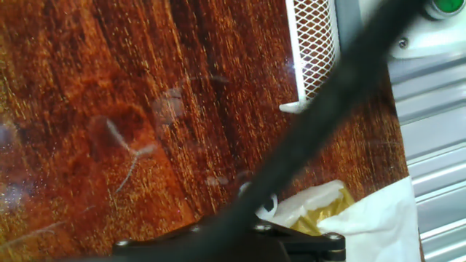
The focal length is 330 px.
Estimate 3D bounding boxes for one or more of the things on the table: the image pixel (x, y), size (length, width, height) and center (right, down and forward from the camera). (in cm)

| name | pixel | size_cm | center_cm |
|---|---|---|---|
| yellow plastic packet | [307, 223] | [5.9, 1.9, 4.5] | [7.3, 6.5, 28.3] |

